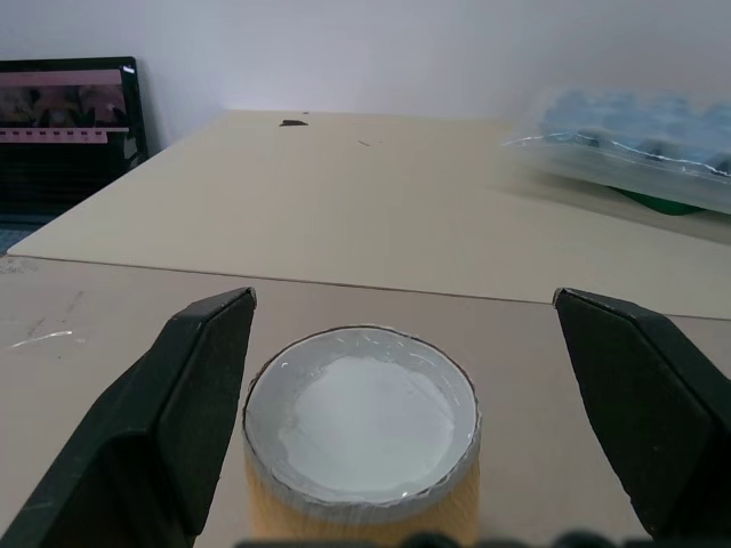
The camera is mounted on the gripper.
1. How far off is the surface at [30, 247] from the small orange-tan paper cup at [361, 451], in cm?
35.4 cm
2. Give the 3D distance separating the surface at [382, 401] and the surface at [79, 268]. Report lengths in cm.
29.0 cm
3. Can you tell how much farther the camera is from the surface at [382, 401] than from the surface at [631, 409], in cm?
2.3 cm
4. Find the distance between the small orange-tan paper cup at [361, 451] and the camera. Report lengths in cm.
8.8 cm
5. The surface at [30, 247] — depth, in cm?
33.3 cm
